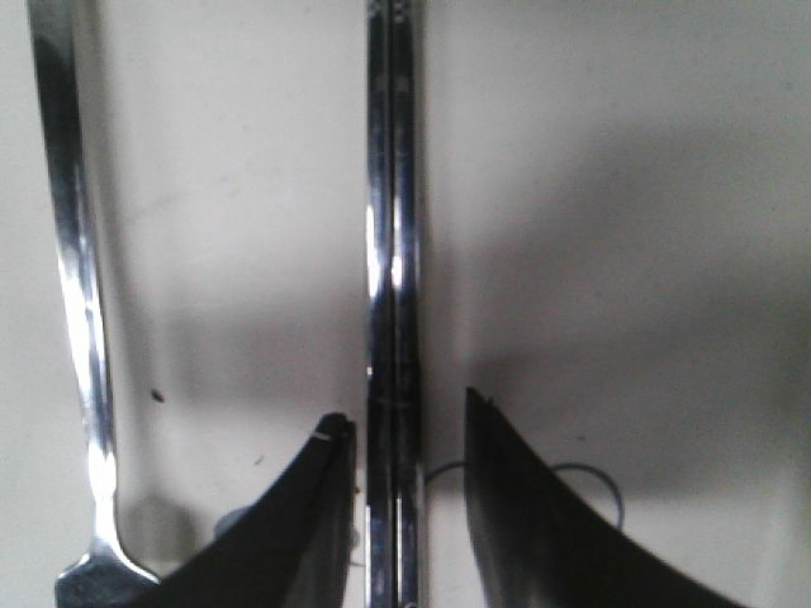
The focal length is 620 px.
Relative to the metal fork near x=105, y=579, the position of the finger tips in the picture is higher.
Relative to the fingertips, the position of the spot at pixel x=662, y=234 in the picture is higher.
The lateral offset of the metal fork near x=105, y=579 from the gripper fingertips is 6.1 cm to the left.
